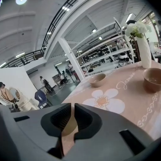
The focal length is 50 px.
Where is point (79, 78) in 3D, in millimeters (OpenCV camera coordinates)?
(-52, -115, 2306)

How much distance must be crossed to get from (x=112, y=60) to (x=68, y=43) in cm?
276.3

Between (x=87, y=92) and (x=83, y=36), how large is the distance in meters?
4.13

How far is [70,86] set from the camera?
286.9cm

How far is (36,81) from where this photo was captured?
10.335ft

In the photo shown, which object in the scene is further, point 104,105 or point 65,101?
point 65,101

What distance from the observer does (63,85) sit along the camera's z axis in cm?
359.1

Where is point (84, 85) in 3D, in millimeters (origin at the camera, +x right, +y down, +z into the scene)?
(31, 44, 400)

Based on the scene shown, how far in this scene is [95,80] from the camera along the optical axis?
0.34 metres

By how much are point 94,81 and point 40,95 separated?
2.00 metres

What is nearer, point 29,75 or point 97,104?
point 97,104

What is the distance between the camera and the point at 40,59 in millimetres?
2763

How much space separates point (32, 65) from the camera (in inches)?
90.17

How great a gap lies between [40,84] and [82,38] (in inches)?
209.75

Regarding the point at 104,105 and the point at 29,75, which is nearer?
the point at 104,105

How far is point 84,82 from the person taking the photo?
45.7cm

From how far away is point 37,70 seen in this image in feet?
10.42
